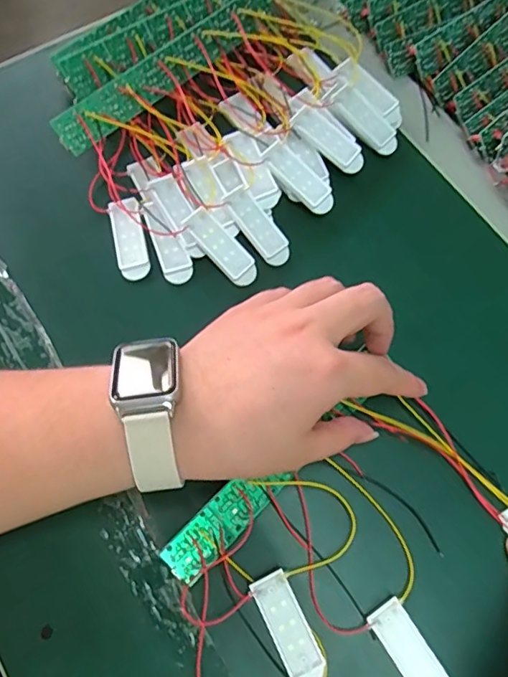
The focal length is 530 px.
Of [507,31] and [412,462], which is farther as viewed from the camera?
[507,31]

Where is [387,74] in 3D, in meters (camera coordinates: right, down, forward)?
(0.105, -0.208, 0.419)

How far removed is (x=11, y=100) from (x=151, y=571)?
1.101 feet

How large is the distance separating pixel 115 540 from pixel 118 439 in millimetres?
91

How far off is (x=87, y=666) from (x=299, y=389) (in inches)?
7.22

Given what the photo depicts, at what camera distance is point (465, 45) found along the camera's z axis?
16.14 inches

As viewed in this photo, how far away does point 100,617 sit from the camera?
0.286 m

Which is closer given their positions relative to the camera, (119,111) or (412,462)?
(412,462)

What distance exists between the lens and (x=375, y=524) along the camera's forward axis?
307mm

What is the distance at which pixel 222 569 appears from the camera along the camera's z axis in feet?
0.945

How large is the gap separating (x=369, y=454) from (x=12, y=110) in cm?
34.1

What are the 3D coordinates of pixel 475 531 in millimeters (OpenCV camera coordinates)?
(126, 110, 304)

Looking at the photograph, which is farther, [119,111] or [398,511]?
[119,111]

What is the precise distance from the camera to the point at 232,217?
0.358 meters

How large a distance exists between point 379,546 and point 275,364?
13.2cm

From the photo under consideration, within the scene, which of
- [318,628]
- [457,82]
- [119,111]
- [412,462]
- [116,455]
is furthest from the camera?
[457,82]

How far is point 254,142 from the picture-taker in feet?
1.213

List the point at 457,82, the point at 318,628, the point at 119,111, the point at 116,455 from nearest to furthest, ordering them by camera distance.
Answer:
1. the point at 116,455
2. the point at 318,628
3. the point at 119,111
4. the point at 457,82

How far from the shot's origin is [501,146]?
36.8cm

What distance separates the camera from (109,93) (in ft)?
1.191

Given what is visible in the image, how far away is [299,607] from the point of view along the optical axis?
0.936 feet

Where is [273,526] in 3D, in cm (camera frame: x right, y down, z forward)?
(1.1, 10.5, 29.9)

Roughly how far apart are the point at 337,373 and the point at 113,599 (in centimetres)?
17.4
